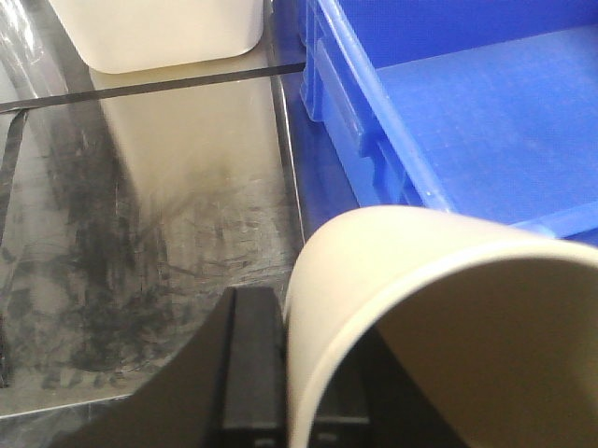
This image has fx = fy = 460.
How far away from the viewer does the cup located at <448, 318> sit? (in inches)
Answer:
Depth: 5.3 inches.
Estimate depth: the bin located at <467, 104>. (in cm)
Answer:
I'd say 51.9 centimetres.
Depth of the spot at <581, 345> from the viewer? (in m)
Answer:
Maybe 0.108 metres.
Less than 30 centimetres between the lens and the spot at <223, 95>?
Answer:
No.
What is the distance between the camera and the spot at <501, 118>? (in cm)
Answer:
About 50.8 centimetres from the camera.
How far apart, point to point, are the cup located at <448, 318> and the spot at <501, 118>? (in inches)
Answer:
It comes to 17.1 inches.
